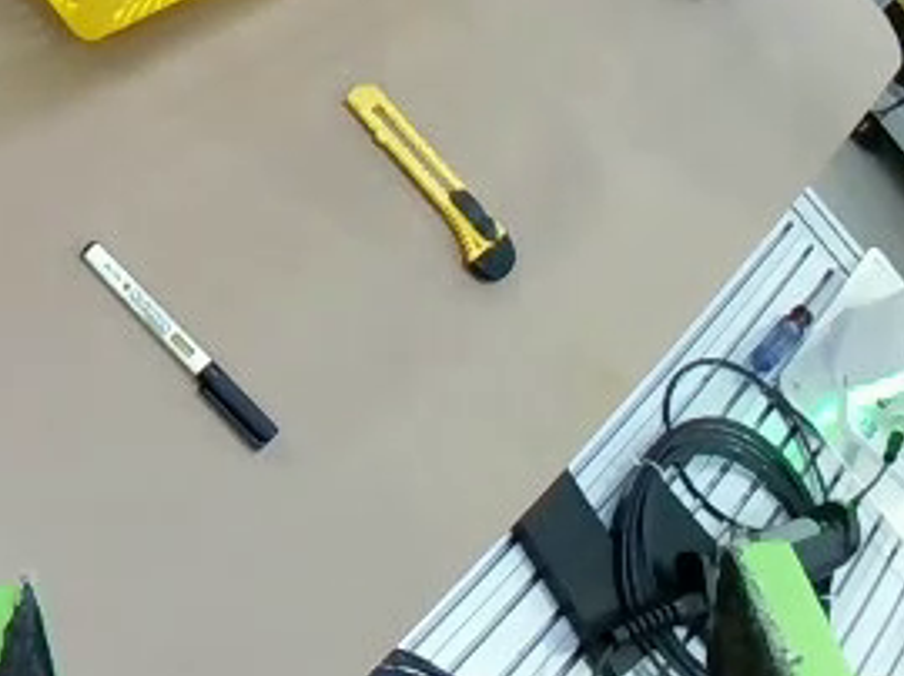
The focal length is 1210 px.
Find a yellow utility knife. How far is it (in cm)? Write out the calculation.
Position in the image: (490, 256)
Opposite edges: (365, 84), (505, 276)
Apparent span = √((505 − 365)² + (276 − 84)²) = 238 px
Actual span ≈ 14.5 cm
Depth = focal length × actual span / apparent span = 1210 × 14.5 / 238 = 73.7 cm
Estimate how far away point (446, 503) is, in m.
0.636
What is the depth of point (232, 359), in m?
0.628
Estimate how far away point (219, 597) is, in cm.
56.4
